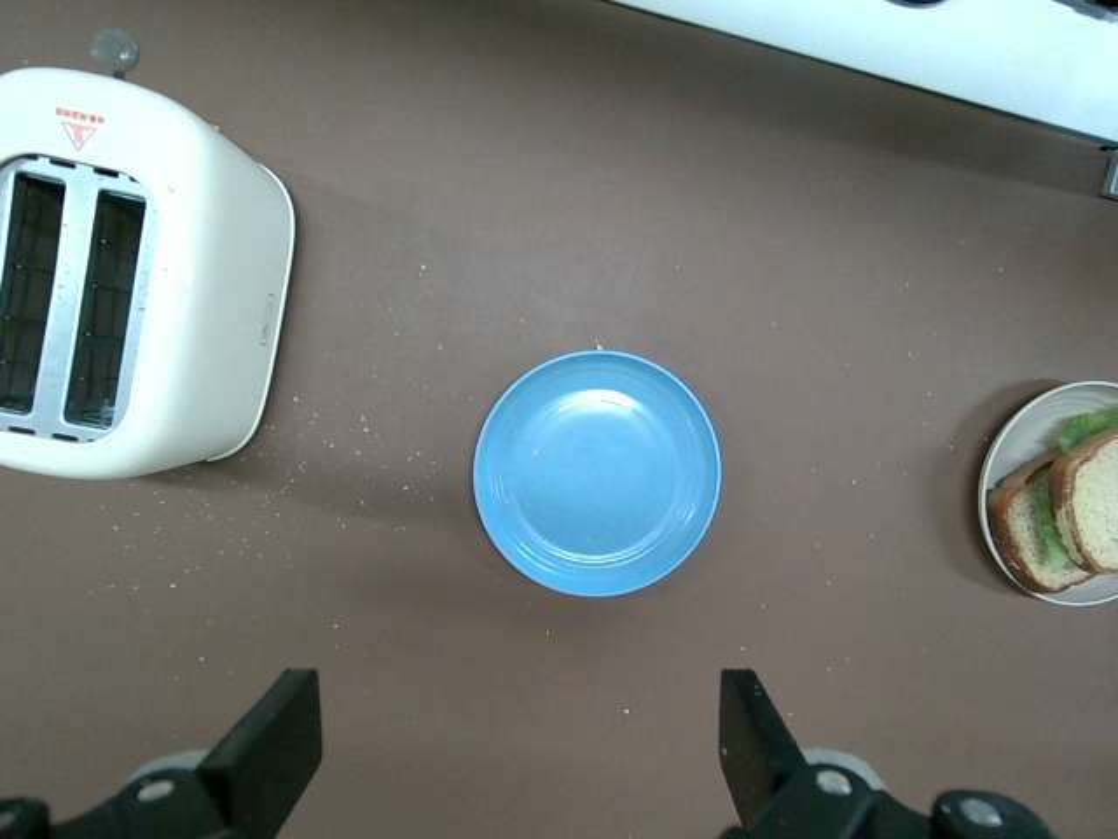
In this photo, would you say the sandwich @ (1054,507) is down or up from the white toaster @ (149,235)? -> down
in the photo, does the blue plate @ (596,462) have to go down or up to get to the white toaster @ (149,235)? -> up
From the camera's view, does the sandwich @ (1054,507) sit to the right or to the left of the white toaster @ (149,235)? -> right
